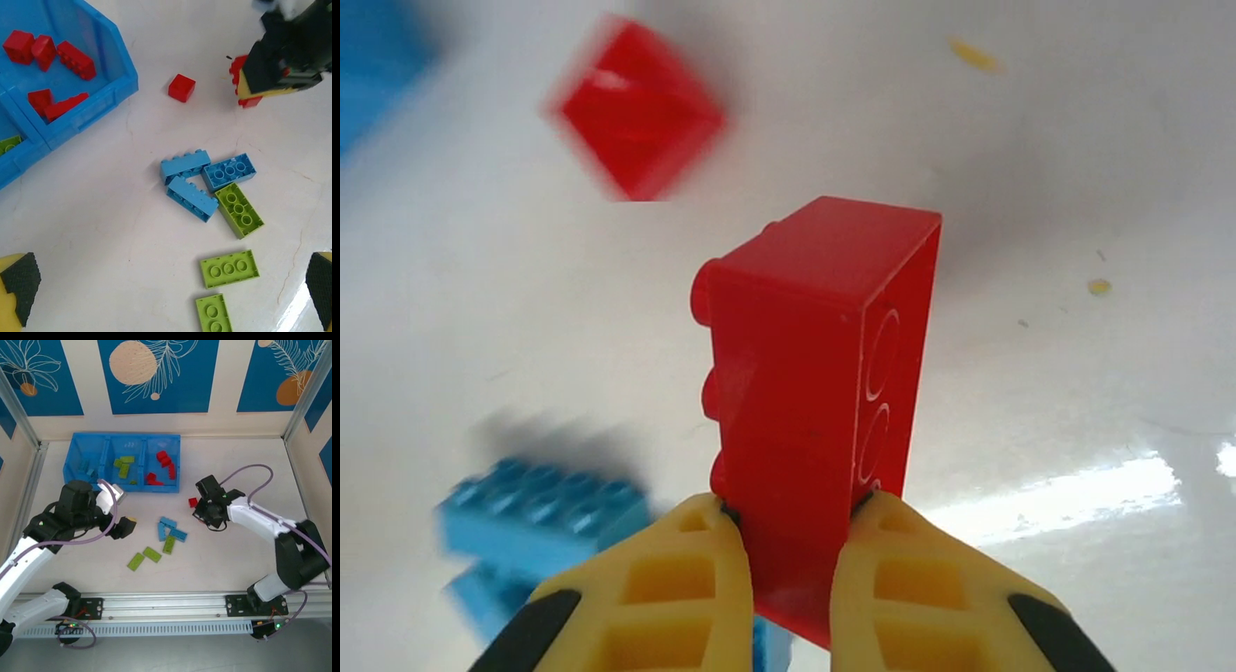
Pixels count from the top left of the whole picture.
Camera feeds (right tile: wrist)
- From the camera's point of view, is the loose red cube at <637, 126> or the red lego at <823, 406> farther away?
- It's the loose red cube.
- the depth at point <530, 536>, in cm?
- It's 17.2 cm away.
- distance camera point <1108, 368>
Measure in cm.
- About 13.3 cm.
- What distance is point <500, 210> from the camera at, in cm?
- Looks like 18.5 cm.
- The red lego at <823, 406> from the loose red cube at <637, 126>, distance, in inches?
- roughly 4.0 in
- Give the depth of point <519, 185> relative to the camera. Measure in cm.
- Maybe 18.0 cm.
